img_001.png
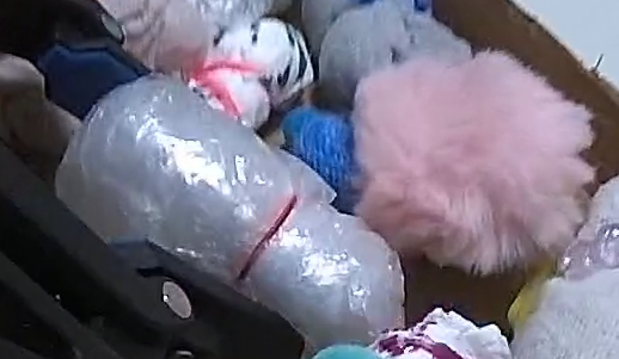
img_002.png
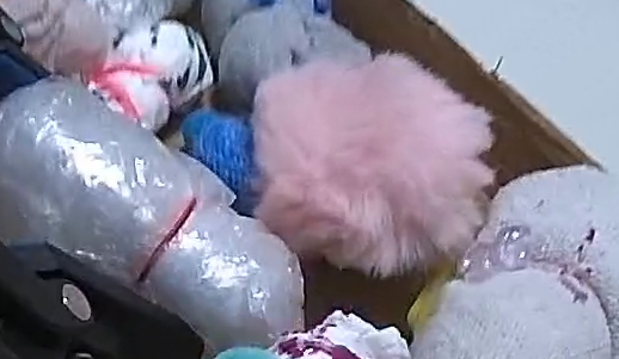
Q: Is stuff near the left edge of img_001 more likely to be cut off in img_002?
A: Yes.
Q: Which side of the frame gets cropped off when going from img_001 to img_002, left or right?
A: Left.
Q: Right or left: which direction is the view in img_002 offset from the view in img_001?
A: Right.
